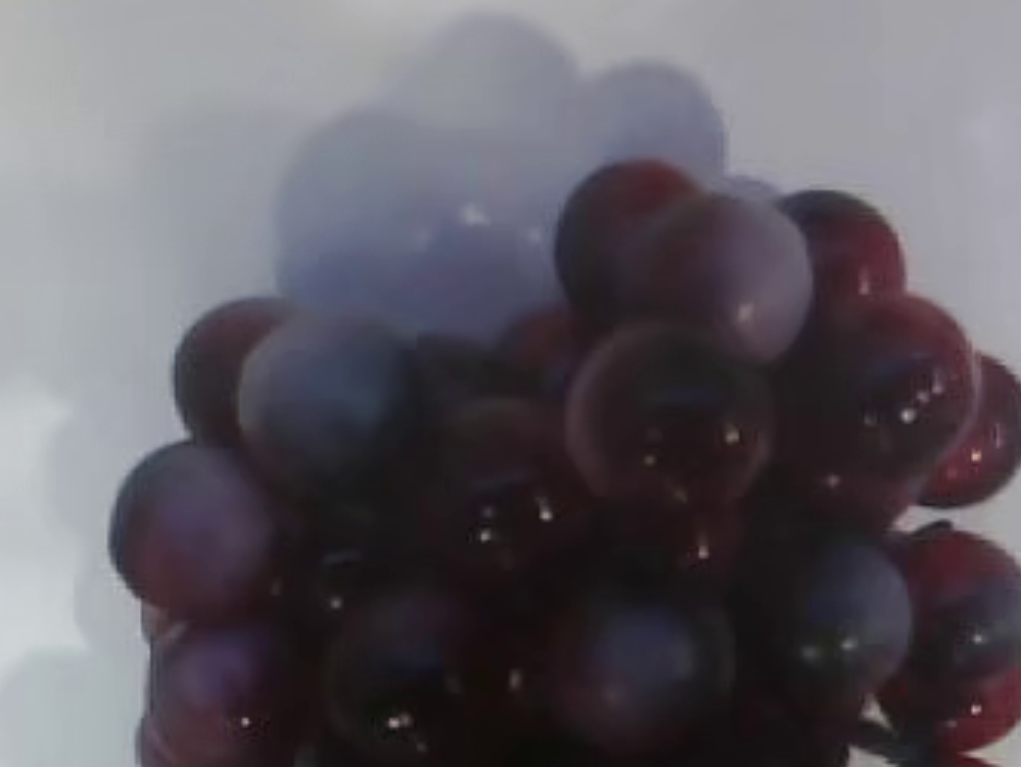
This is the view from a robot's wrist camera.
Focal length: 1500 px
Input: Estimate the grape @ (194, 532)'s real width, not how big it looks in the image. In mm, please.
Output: 18
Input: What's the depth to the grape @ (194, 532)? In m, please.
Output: 0.149
